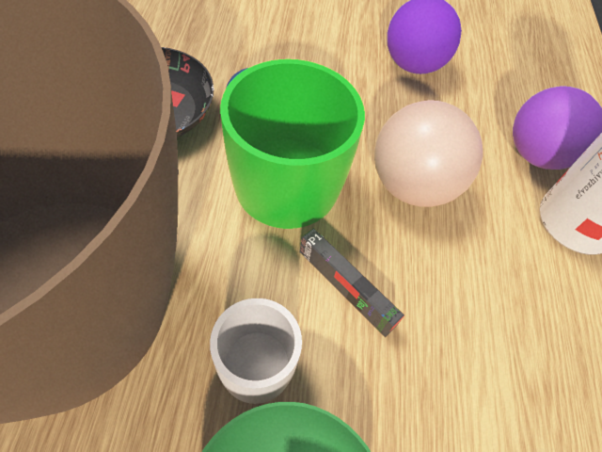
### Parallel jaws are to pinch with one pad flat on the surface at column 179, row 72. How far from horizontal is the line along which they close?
about 46 degrees

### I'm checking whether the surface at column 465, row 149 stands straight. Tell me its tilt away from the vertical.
about 52 degrees

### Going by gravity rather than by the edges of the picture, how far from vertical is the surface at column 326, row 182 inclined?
about 2 degrees

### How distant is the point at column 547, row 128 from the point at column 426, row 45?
about 105 millimeters

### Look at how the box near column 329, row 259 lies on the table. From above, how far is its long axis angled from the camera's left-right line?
about 47 degrees

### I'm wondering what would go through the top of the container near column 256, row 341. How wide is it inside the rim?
about 36 millimeters

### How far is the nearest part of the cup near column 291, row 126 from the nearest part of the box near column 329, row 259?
about 11 millimeters

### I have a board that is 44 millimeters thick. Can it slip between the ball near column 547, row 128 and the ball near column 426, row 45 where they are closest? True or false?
true

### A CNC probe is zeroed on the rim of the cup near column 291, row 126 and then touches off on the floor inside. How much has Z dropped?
about 63 millimeters

